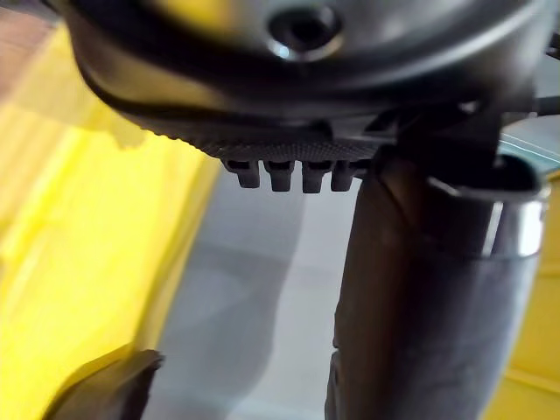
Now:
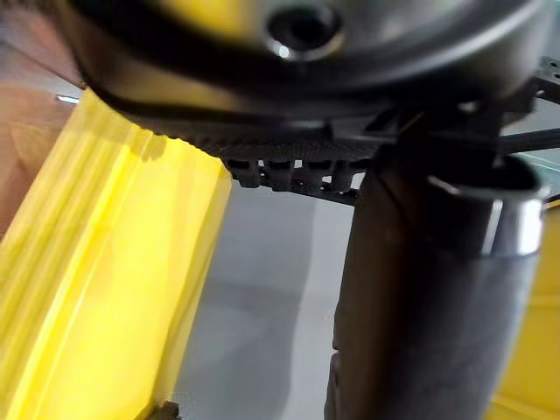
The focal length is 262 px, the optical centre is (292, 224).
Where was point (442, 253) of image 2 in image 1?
on the gripper
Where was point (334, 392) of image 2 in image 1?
on the gripper
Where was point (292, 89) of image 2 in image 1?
on the gripper
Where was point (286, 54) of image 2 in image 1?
moved
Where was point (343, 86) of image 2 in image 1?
on the gripper
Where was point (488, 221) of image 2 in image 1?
on the gripper
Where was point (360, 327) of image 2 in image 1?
on the gripper
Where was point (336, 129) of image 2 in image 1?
on the gripper
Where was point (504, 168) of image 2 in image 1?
on the gripper
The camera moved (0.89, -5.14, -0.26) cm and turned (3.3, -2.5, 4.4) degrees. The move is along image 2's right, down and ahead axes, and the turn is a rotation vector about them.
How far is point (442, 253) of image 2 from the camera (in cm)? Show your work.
Match in image 1: it moves with the camera, so can't triangulate
Estimated depth ≈ 4.3 cm
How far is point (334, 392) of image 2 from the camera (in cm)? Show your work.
Match in image 1: it moves with the camera, so can't triangulate
Estimated depth ≈ 7.8 cm
